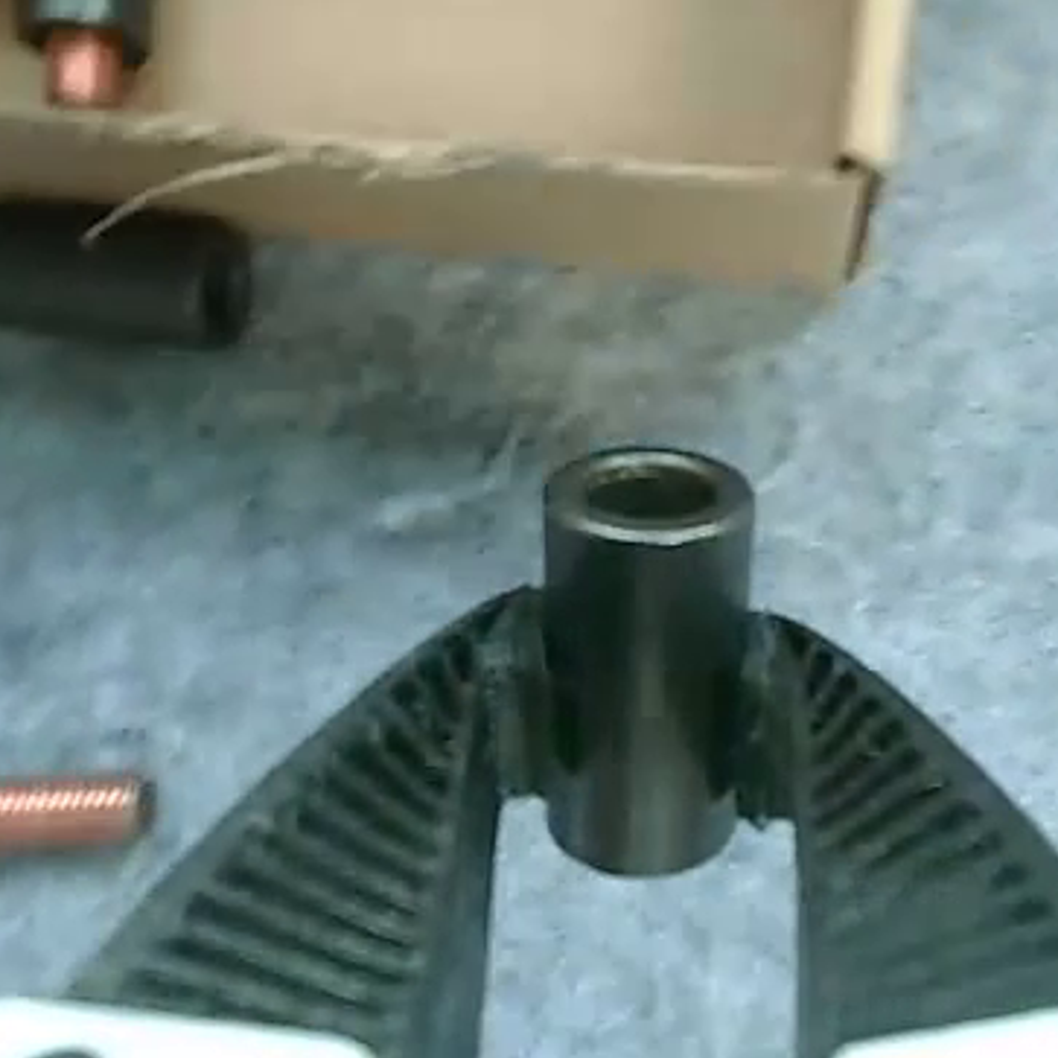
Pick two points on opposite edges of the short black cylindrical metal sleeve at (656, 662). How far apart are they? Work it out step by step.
Actual size: about 1.7 cm
Edges: (547, 660), (742, 665)
Size in the image = sqrt((742 - 547)^2 + (665 - 660)^2) = 195 px
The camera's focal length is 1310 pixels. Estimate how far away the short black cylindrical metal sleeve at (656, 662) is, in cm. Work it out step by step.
Distance = focal length * actual size / size in the image = 1310 * 1.7 / 195 = 11.4 cm
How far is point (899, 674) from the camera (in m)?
0.183
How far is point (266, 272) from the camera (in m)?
0.197
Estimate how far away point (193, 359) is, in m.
0.196
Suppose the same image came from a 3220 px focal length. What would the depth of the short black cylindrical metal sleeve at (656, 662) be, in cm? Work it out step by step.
Distance = focal length * actual size / size in the image = 3220 * 1.7 / 195 = 28.1 cm
